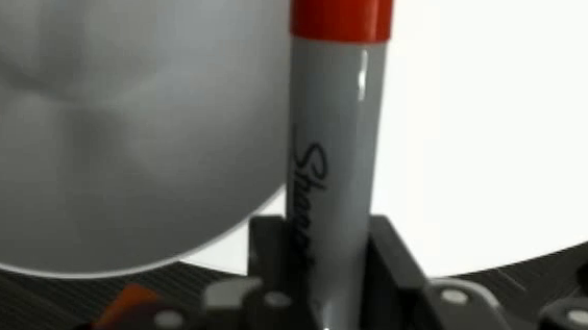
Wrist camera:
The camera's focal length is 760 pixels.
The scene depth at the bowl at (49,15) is 0.288 m.
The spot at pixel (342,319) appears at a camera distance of 0.159 m.
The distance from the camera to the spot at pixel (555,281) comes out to 1.438 m.
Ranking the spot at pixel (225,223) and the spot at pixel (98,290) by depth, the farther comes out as the spot at pixel (98,290).
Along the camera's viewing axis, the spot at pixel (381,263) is 0.153 m out.
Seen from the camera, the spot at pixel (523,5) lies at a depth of 0.351 m.
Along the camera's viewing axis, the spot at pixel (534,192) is 0.402 m out.
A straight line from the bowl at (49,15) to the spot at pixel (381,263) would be 0.191 m long.
